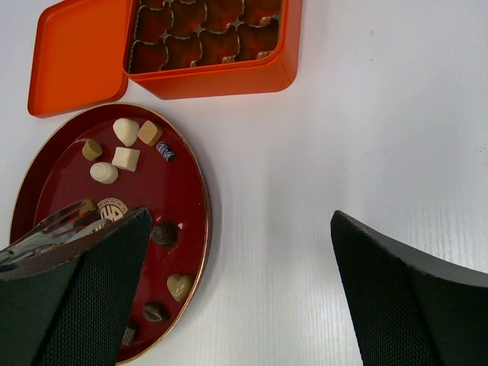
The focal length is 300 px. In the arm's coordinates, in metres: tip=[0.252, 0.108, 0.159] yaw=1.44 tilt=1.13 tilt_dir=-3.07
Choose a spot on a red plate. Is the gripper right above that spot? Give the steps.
Red plate: at (170, 188)
Going straight down, the gripper lands at: (302, 232)
Error right in the image: about -0.149 m
Error up in the image: about 0.050 m
Image right, in the arm's axes = (cos(yaw), sin(yaw)) = (cos(1.44), sin(1.44)) = (0.130, 0.991)
Image up, in the arm's axes = (-sin(yaw), cos(yaw)) = (-0.991, 0.130)
Move = error right * image right + error up * image up = -0.149 * (0.130, 0.991) + 0.050 * (-0.991, 0.130) = (-0.069, -0.141) m
Target = tip + move = (0.252, 0.108) + (-0.069, -0.141) = (0.183, -0.033) m
Distance to move = sqrt((-0.069)^2 + (-0.141)^2) = 0.157 m
Lined up (within 0.02 m)? 0.157 >= 0.02, so no
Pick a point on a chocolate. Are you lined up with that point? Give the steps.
Chocolate: at (165, 232)
Going straight down, the gripper lands at: (302, 232)
Error right in the image: about -0.144 m
Error up in the image: about 0.000 m
Image right, in the arm's axes = (cos(yaw), sin(yaw)) = (cos(1.44), sin(1.44)) = (0.130, 0.991)
Image up, in the arm's axes = (-sin(yaw), cos(yaw)) = (-0.991, 0.130)
Move = error right * image right + error up * image up = -0.144 * (0.130, 0.991) + 0.000 * (-0.991, 0.130) = (-0.019, -0.143) m
Target = tip + move = (0.252, 0.108) + (-0.019, -0.143) = (0.233, -0.035) m
Distance to move = sqrt((-0.019)^2 + (-0.143)^2) = 0.144 m
Lined up (within 0.02 m)? 0.144 >= 0.02, so no
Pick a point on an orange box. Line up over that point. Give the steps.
Orange box: at (95, 45)
Going straight down, the gripper lands at: (302, 232)
Error right in the image: about -0.291 m
Error up in the image: about 0.272 m
Image right, in the arm's axes = (cos(yaw), sin(yaw)) = (cos(1.44), sin(1.44)) = (0.130, 0.991)
Image up, in the arm's axes = (-sin(yaw), cos(yaw)) = (-0.991, 0.130)
Move = error right * image right + error up * image up = -0.291 * (0.130, 0.991) + 0.272 * (-0.991, 0.130) = (-0.307, -0.253) m
Target = tip + move = (0.252, 0.108) + (-0.307, -0.253) = (-0.055, -0.145) m
Distance to move = sqrt((-0.307)^2 + (-0.253)^2) = 0.398 m
Lined up before the move (within 0.02 m)? 0.398 >= 0.02, so no
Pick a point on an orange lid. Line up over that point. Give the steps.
Orange lid: at (77, 74)
Going straight down, the gripper lands at: (302, 232)
Error right in the image: about -0.323 m
Error up in the image: about 0.234 m
Image right, in the arm's axes = (cos(yaw), sin(yaw)) = (cos(1.44), sin(1.44)) = (0.130, 0.991)
Image up, in the arm's axes = (-sin(yaw), cos(yaw)) = (-0.991, 0.130)
Move = error right * image right + error up * image up = -0.323 * (0.130, 0.991) + 0.234 * (-0.991, 0.130) = (-0.274, -0.290) m
Target = tip + move = (0.252, 0.108) + (-0.274, -0.290) = (-0.022, -0.182) m
Distance to move = sqrt((-0.274)^2 + (-0.290)^2) = 0.399 m
Lined up before the move (within 0.02 m)? 0.399 >= 0.02, so no
